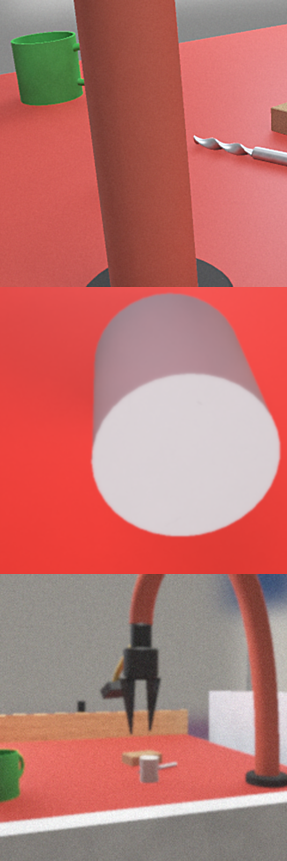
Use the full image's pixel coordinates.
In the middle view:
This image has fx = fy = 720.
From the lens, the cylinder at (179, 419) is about 6.0 in away.
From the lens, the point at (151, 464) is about 6.2 in away.
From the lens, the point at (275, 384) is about 8.2 in away.
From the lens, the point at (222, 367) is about 6.1 in away.
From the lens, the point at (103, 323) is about 7.8 in away.
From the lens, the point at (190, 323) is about 6.9 in away.
